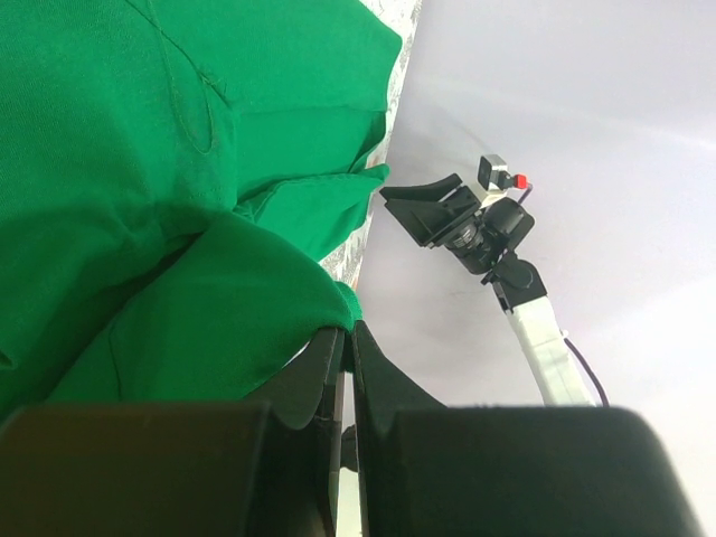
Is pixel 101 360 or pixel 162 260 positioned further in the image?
pixel 162 260

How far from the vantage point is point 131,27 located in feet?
0.557

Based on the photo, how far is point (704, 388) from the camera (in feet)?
2.479

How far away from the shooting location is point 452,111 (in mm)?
730

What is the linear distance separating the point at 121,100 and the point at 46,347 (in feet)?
0.338

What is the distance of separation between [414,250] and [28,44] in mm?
719

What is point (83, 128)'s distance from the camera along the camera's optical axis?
0.160 metres

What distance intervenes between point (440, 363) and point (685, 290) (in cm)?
43.8

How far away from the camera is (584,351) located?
793 millimetres

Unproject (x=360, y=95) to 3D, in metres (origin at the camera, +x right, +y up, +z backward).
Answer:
(0.013, 0.192, -0.476)

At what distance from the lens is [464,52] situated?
698 millimetres

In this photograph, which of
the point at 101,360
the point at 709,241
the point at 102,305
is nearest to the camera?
the point at 101,360

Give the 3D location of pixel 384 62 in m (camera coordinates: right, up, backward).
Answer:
(0.042, 0.252, -0.522)

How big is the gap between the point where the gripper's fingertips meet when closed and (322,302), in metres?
0.011

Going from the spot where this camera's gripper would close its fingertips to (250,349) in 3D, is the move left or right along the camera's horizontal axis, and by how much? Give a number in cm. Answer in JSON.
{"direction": "left", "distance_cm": 3.1}

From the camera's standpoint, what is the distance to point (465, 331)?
0.854 metres

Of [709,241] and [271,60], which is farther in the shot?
[709,241]

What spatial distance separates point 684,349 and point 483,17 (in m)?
0.646

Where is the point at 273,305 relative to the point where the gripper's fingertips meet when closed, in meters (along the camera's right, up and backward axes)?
(-0.025, 0.006, -0.005)

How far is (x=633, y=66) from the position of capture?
25.36 inches

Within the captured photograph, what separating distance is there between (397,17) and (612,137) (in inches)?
15.27

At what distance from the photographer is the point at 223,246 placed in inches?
7.80

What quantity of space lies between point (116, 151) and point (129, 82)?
0.028 metres

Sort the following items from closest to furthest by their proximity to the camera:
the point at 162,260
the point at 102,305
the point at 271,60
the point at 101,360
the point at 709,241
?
the point at 101,360
the point at 102,305
the point at 162,260
the point at 271,60
the point at 709,241

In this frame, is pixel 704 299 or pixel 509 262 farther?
pixel 704 299

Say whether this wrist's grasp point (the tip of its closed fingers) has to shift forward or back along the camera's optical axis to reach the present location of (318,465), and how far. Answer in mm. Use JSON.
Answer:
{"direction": "back", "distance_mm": 99}

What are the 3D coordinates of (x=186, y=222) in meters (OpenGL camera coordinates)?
(-0.087, 0.027, -0.232)
